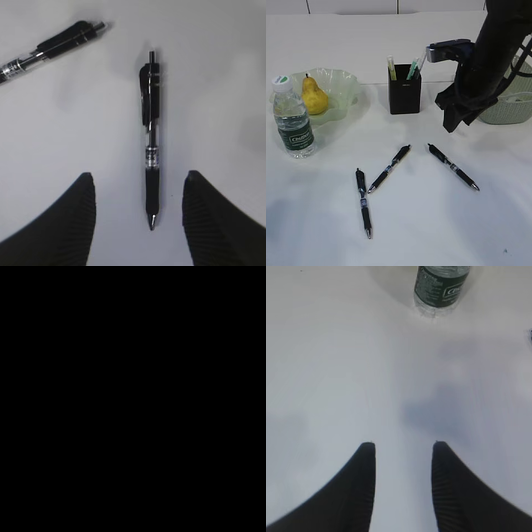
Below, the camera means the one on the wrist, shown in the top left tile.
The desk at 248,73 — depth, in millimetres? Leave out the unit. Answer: 204
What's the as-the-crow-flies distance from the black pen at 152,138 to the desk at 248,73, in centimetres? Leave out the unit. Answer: 9.0
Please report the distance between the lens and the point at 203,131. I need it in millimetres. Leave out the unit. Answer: 219
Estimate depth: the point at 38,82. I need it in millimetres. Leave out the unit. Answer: 230
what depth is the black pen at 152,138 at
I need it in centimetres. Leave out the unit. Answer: 21.7
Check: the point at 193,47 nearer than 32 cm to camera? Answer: yes
